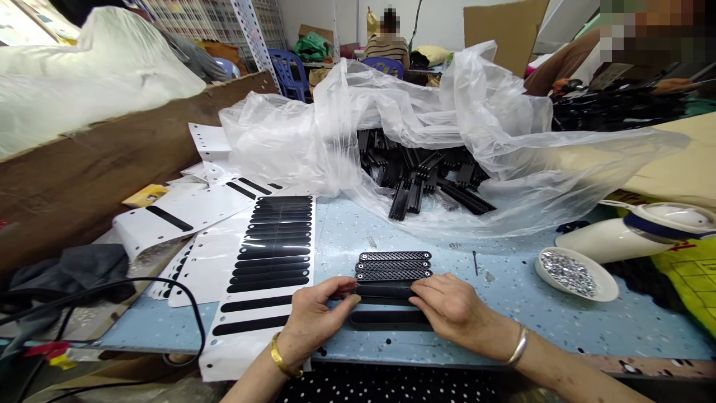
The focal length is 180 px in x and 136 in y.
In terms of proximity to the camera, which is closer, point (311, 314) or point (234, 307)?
point (311, 314)

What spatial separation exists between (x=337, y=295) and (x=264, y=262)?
164 millimetres

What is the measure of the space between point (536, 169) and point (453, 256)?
0.313 metres

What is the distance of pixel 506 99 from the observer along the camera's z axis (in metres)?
0.299

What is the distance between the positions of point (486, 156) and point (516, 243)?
0.275 m

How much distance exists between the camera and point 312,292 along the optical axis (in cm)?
23.6

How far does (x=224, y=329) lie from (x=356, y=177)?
1.384 ft

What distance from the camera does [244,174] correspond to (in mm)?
442

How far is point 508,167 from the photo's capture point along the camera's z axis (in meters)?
0.397

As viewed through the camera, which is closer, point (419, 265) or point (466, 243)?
point (419, 265)

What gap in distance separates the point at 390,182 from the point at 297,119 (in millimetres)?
293

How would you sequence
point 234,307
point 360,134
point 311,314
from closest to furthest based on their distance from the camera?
point 311,314 → point 234,307 → point 360,134

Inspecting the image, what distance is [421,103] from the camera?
1.605 feet

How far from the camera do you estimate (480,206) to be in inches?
17.39

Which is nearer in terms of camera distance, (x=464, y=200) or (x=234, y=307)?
(x=234, y=307)

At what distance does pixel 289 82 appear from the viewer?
198.4 centimetres

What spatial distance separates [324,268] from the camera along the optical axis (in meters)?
0.340

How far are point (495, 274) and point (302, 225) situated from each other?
16.65 inches

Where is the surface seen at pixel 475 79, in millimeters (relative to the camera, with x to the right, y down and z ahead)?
(155, -224, 246)

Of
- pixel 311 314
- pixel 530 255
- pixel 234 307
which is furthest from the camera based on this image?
pixel 530 255

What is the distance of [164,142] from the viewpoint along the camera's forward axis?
0.451 meters

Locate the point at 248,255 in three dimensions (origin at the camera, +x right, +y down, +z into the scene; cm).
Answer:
(-22.8, 14.5, 34.4)

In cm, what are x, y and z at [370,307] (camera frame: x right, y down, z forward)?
(0.9, 23.6, 28.9)
